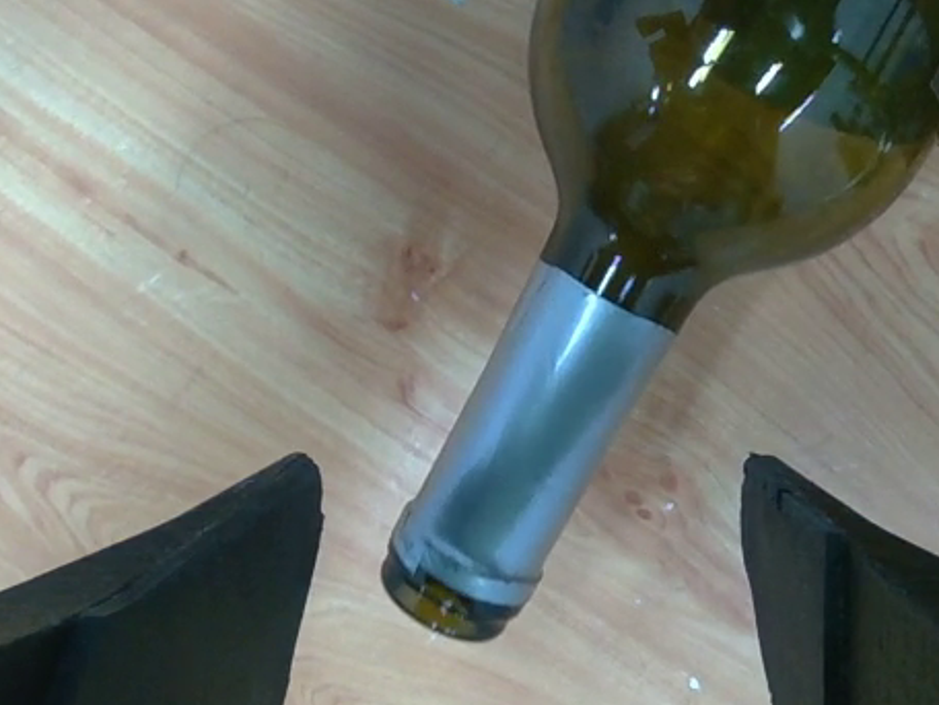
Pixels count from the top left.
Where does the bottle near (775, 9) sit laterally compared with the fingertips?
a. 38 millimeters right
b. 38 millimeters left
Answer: a
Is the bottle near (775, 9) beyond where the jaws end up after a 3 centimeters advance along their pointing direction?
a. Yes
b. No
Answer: a
